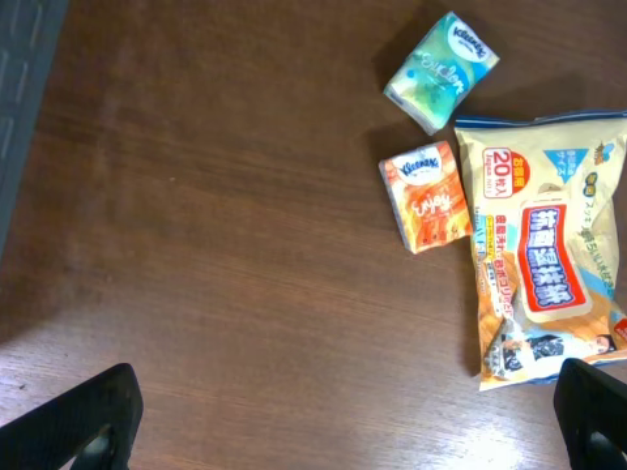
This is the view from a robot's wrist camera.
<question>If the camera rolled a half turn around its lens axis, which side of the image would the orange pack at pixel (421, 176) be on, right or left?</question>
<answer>left</answer>
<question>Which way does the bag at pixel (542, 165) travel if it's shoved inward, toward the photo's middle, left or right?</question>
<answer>left</answer>
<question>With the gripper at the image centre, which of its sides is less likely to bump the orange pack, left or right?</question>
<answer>left</answer>
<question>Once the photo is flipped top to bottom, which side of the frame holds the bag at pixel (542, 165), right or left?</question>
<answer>right</answer>
